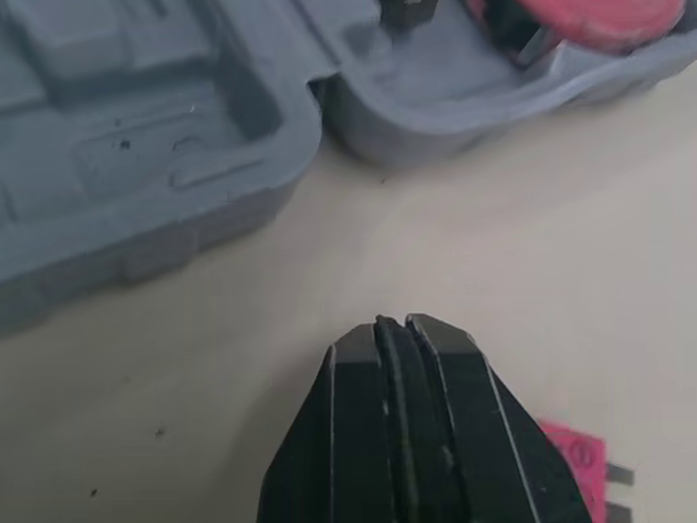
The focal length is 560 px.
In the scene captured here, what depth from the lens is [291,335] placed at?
0.11 m

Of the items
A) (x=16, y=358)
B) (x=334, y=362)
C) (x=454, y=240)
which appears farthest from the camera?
(x=454, y=240)

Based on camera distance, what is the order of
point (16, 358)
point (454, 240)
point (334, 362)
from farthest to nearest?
point (454, 240) → point (16, 358) → point (334, 362)

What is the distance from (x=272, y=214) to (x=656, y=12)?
0.362 feet

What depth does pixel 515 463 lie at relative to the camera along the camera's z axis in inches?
2.36

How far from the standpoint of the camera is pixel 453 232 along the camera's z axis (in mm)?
126

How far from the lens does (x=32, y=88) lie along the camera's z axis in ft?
0.35

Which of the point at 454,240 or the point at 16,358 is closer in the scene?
the point at 16,358

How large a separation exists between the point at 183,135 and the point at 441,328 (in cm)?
6.7

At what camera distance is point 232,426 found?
0.328 ft

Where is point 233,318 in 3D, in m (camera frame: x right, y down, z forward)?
(-0.022, 0.011, 0.106)

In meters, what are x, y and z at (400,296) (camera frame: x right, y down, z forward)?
(0.011, 0.007, 0.116)

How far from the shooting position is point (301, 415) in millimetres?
70

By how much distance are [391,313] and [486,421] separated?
52 millimetres

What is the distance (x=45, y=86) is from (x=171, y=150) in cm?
2.5

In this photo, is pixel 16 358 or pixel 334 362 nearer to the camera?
pixel 334 362

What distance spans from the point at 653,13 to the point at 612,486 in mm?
114

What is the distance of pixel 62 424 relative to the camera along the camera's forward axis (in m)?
0.09

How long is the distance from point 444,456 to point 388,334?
2.3 centimetres

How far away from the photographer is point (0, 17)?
108 millimetres

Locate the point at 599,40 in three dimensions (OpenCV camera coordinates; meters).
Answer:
(0.060, -0.053, 0.133)

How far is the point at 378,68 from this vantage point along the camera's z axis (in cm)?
12.4

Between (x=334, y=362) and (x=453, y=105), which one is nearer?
(x=334, y=362)
